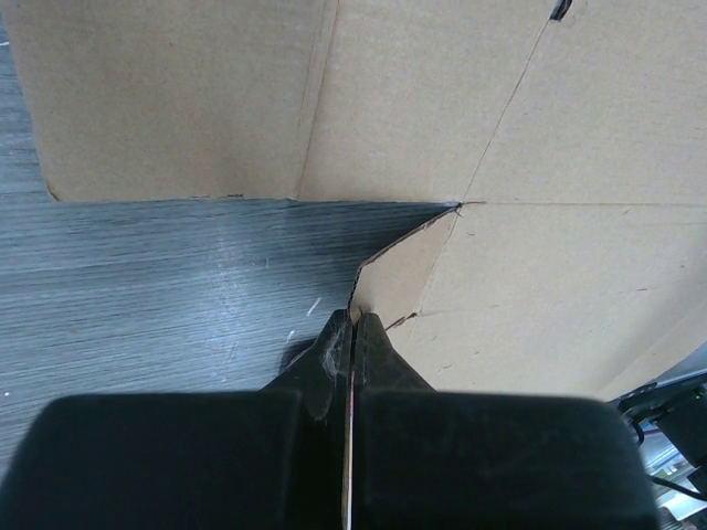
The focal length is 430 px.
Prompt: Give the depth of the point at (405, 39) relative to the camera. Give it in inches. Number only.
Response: 4.2

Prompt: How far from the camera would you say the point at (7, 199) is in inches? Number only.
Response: 4.0

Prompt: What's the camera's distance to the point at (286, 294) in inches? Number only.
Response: 6.2

